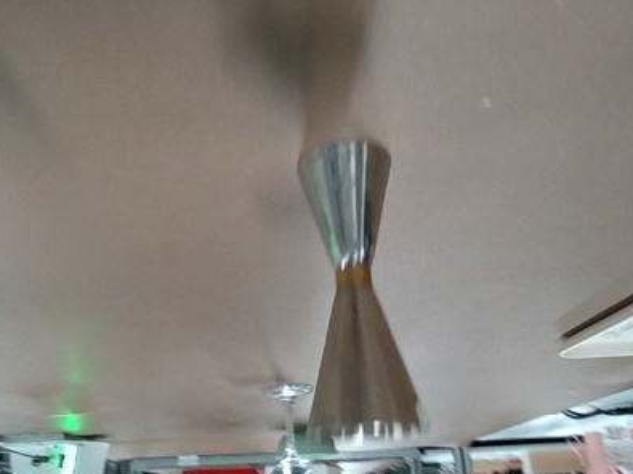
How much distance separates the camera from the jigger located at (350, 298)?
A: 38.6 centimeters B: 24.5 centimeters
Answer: B: 24.5 centimeters
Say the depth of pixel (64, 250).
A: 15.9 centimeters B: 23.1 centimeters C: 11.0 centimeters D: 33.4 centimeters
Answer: D: 33.4 centimeters
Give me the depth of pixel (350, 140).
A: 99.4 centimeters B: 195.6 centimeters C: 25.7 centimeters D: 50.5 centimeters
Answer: C: 25.7 centimeters
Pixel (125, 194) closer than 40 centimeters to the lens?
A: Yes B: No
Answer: A: Yes
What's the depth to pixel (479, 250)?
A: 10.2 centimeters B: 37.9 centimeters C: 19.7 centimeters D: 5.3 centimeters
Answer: B: 37.9 centimeters
